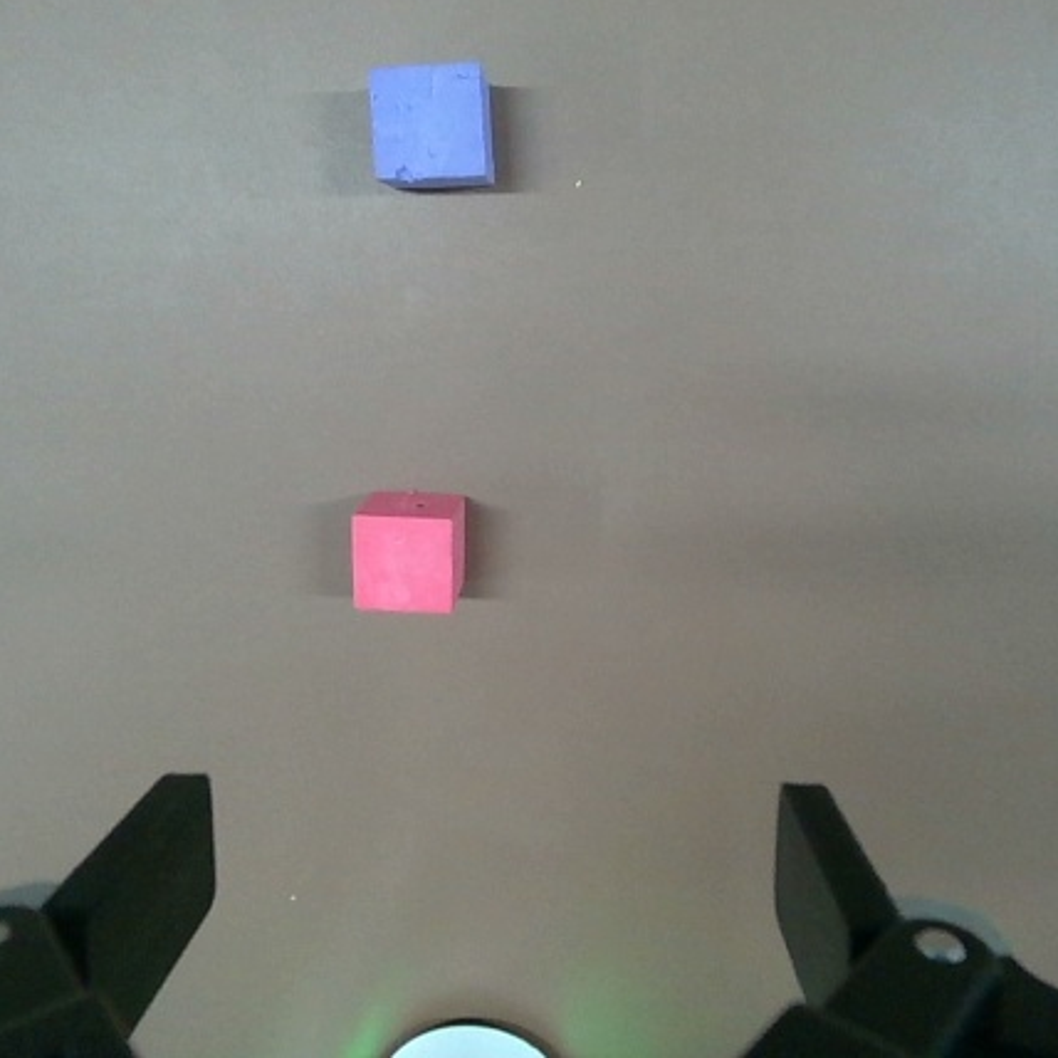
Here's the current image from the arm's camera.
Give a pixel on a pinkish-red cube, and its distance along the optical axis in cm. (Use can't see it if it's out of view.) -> (409,554), 56.7 cm
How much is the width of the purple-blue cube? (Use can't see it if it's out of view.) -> I'd put it at 6.7 cm.
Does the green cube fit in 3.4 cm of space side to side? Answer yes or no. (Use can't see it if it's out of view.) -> can't see it
